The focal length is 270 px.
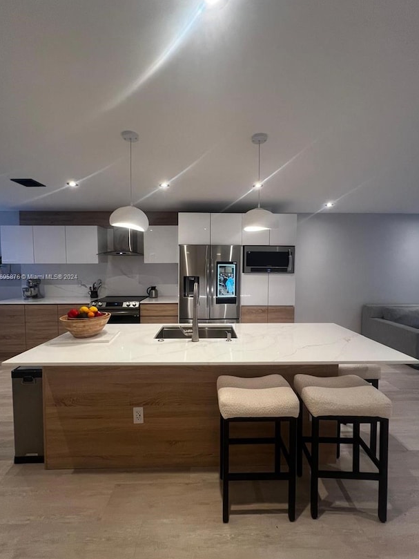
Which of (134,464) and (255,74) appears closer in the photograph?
(255,74)

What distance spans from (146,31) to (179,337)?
6.09 feet

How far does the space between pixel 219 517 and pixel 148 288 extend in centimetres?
358

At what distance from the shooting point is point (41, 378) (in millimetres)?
1927

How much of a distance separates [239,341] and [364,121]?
179 centimetres

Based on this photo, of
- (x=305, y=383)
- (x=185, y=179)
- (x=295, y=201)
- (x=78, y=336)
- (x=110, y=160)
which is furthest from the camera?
(x=295, y=201)

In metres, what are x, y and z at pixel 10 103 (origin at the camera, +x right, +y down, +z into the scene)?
(-1.20, -1.06, 1.61)

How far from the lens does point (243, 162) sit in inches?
98.7

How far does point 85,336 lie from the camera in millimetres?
2037

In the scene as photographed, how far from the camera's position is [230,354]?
1747 millimetres

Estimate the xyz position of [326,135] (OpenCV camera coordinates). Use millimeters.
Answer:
(888, -1093, 2048)

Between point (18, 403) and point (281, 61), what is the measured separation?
8.73 feet

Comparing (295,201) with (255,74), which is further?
(295,201)

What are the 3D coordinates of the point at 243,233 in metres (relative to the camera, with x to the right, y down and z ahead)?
(0.50, -0.68, 3.97)

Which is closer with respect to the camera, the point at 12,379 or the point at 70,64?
the point at 70,64

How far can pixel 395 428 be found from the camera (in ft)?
7.85

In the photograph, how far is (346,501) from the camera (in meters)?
1.62

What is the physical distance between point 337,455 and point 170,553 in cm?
133

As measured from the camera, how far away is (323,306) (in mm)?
4859

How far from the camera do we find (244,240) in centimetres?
399

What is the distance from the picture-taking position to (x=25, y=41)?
46.4 inches

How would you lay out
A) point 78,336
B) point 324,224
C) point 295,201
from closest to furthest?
1. point 78,336
2. point 295,201
3. point 324,224

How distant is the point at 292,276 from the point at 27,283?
4345 millimetres
